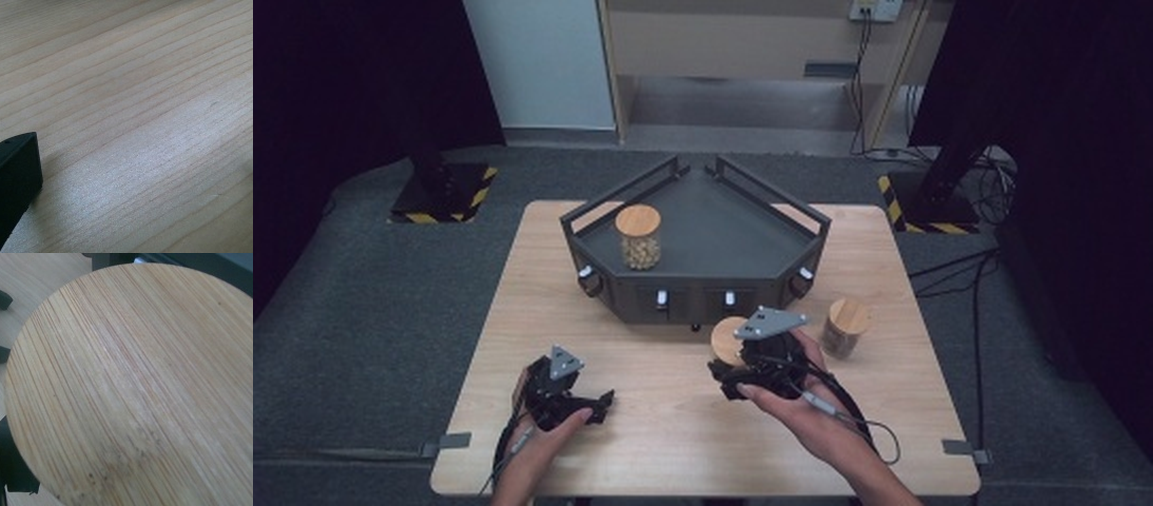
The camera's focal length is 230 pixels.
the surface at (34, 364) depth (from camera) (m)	0.07
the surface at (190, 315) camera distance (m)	0.07
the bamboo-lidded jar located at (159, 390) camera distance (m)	0.06
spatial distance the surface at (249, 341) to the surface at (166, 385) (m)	0.03
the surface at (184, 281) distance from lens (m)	0.08
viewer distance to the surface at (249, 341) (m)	0.07
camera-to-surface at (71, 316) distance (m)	0.07
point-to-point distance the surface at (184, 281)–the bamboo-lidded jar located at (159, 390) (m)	0.04
